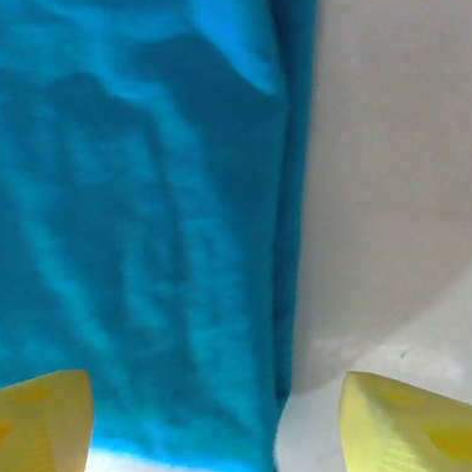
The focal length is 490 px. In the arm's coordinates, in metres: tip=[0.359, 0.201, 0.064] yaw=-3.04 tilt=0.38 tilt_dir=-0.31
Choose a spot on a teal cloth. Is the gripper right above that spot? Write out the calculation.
Teal cloth: pixel (62, 109)
Where the gripper would land: (257, 322)
Gap right in the picture: about -0.054 m
Gap up in the picture: about 0.049 m
Picture right, in the arm's axes = (cos(yaw), sin(yaw)) = (cos(-3.04), sin(-3.04)) = (-0.995, -0.101)
Picture up, in the arm's axes = (-sin(yaw), cos(yaw)) = (0.101, -0.995)
Move = gap right * picture right + gap up * picture up = -0.054 * (-0.995, -0.101) + 0.049 * (0.101, -0.995) = (0.059, -0.043) m
New position = tip + move = (0.359, 0.201) + (0.059, -0.043) = (0.418, 0.158) m
Length of the move = sqrt(0.059^2 + (-0.043)^2) = 0.073 m
Lined up (within 0.02 m)? 0.073 >= 0.02, so no
